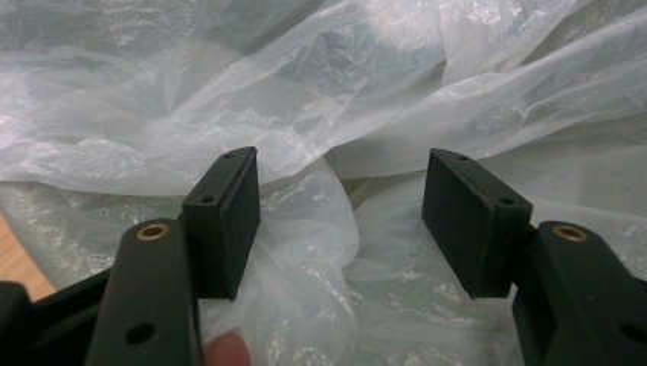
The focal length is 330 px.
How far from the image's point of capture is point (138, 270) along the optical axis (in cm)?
6.2

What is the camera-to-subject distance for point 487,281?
0.272 ft

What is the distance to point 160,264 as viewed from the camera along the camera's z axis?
0.06 m

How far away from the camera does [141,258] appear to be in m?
0.07

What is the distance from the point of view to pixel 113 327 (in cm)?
5.1
